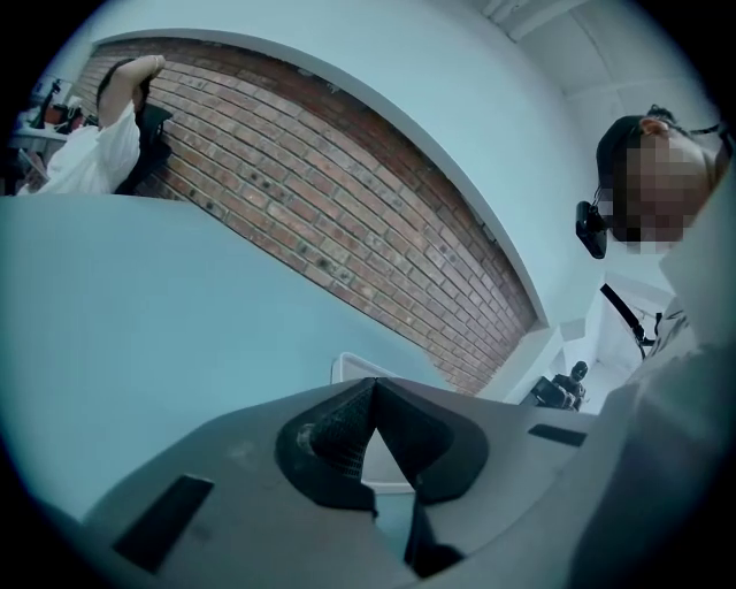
the brick wall at (346, 220) vs point (531, 265) nearer camera: brick wall at (346, 220)
point (485, 260) vs point (462, 350) nearer camera: point (485, 260)
point (409, 319) vs point (294, 274) nearer camera: point (294, 274)
point (423, 216) vs point (227, 316) nearer camera: point (227, 316)
point (485, 260) / the brick wall at (346, 220) distance (mm): 746
